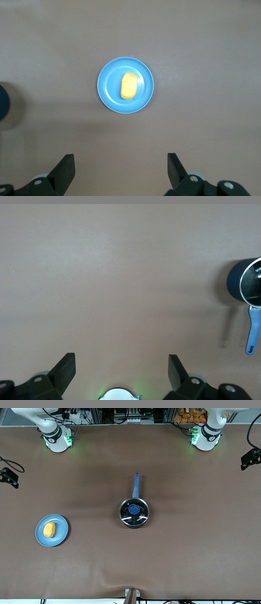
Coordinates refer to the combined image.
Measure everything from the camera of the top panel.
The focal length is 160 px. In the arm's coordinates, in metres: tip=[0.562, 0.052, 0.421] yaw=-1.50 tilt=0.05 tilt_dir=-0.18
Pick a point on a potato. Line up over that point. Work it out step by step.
Potato: pixel (128, 85)
Spot straight below the gripper: (125, 108)
Offset right in the image ≈ 0.011 m
Offset up in the image ≈ 0.078 m
Image right, in the arm's axes = (cos(yaw), sin(yaw)) = (cos(-1.50), sin(-1.50)) = (0.071, -0.997)
Image up, in the arm's axes = (-sin(yaw), cos(yaw)) = (0.997, 0.071)
Move = offset right × image right + offset up × image up = 0.011 × (0.071, -0.997) + 0.078 × (0.997, 0.071) = (0.079, -0.005) m
Target = tip + move = (0.562, 0.052) + (0.079, -0.005) = (0.641, 0.047) m
Distance to move = √(0.079² + (-0.005)²) = 0.079 m
Lined up before the move (within 0.02 m)? 0.079 ≥ 0.02, so no
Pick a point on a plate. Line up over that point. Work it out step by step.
Plate: pixel (106, 87)
Spot straight below the gripper: (125, 108)
Offset right in the image ≈ -0.067 m
Offset up in the image ≈ 0.074 m
Image right, in the arm's axes = (cos(yaw), sin(yaw)) = (cos(-1.50), sin(-1.50)) = (0.071, -0.997)
Image up, in the arm's axes = (-sin(yaw), cos(yaw)) = (0.997, 0.071)
Move = offset right × image right + offset up × image up = -0.067 × (0.071, -0.997) + 0.074 × (0.997, 0.071) = (0.069, 0.072) m
Target = tip + move = (0.562, 0.052) + (0.069, 0.072) = (0.631, 0.124) m
Distance to move = √(0.069² + 0.072²) = 0.100 m
Lined up before the move (within 0.02 m)? 0.100 ≥ 0.02, so no
